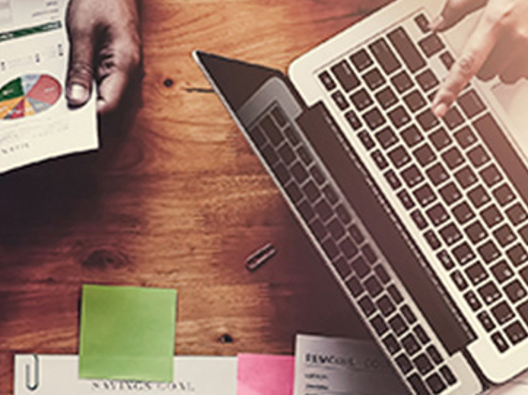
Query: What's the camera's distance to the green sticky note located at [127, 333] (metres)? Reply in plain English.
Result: Looking through the camera, the green sticky note located at [127, 333] is about 0.971 m away.
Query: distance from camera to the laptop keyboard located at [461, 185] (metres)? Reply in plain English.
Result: In camera coordinates, the laptop keyboard located at [461, 185] has a depth of 0.934 m.
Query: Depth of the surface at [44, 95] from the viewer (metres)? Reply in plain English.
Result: Relative to the camera, the surface at [44, 95] sits at a depth of 0.969 m.
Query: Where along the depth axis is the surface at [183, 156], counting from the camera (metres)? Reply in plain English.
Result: The depth of the surface at [183, 156] is 0.980 m.
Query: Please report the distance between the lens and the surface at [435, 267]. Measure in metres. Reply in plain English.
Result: The distance from the camera to the surface at [435, 267] is 0.929 m.
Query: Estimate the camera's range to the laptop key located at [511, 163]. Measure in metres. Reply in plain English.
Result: The estimated depth of the laptop key located at [511, 163] from the camera is 0.937 m.
